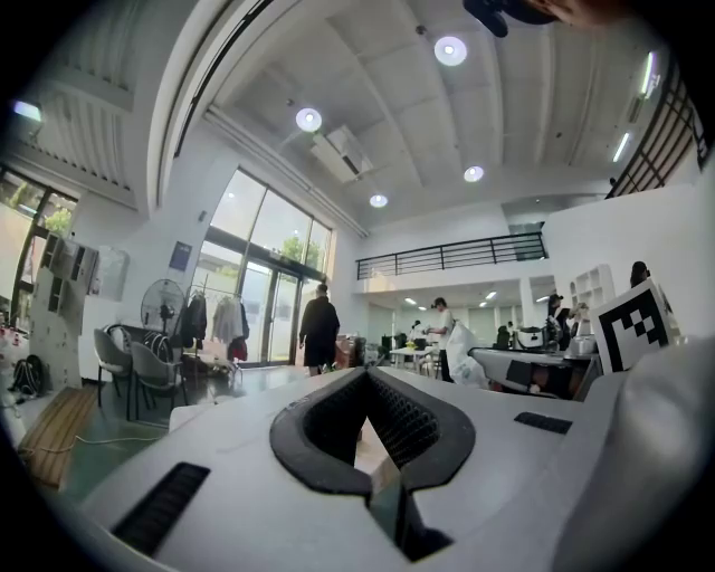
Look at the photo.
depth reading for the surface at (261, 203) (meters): 3.6
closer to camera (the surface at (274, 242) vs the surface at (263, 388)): surface at (263, 388)
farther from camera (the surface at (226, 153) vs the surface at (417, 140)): surface at (417, 140)
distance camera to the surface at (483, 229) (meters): 4.4
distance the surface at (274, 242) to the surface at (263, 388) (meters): 3.3
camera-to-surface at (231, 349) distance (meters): 2.7
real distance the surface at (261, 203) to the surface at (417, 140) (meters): 4.5
